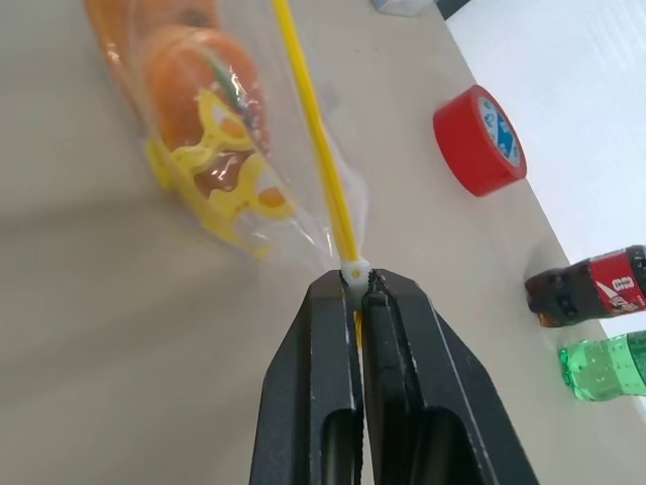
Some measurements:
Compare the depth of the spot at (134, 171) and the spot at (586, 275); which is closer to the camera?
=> spot at (134, 171)
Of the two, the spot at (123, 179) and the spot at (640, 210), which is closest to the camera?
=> spot at (123, 179)
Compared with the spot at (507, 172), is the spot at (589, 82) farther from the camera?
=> yep
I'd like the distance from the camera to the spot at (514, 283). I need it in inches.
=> 16.5
